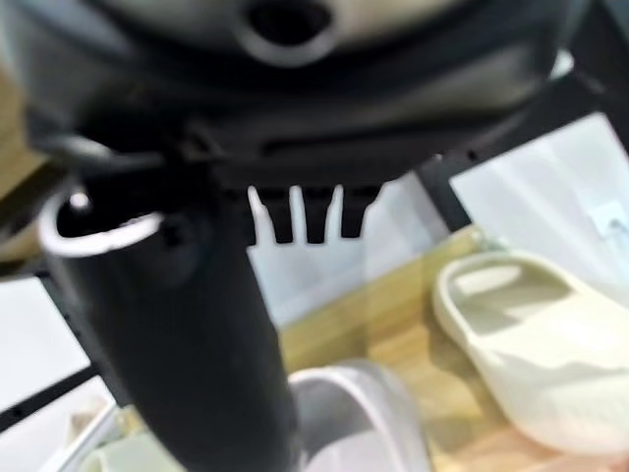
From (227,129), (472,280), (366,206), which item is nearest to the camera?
(227,129)

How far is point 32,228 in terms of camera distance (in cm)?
28.6

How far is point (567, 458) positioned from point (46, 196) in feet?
1.30

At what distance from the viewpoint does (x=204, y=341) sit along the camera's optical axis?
70 millimetres

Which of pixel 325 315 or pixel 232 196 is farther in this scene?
pixel 325 315

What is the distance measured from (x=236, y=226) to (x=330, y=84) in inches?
1.59

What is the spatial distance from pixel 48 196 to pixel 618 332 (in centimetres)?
41.3

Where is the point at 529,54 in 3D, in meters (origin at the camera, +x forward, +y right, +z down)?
(0.043, 0.032, -0.029)

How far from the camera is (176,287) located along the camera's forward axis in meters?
0.06

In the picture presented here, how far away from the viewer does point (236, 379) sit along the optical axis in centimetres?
8.0

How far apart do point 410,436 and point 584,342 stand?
0.11 metres

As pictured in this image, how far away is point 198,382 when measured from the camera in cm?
7.3

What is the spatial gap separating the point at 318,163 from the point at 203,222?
28 millimetres

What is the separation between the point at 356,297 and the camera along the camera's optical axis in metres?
0.34

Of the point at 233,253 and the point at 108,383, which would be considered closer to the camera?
the point at 233,253

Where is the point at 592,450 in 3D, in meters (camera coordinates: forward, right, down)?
(0.116, 0.112, 0.083)

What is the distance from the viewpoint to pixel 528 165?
338 millimetres

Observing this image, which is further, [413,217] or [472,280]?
[413,217]

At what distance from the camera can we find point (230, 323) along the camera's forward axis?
0.242 ft

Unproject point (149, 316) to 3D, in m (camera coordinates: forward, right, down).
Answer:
(0.061, -0.034, 0.015)

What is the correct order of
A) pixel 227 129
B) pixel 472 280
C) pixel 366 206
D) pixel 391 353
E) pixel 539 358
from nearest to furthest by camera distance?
pixel 227 129 < pixel 366 206 < pixel 539 358 < pixel 472 280 < pixel 391 353

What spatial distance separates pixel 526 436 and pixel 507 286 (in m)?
0.10

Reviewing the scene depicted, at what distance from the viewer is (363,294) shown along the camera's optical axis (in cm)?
33.7
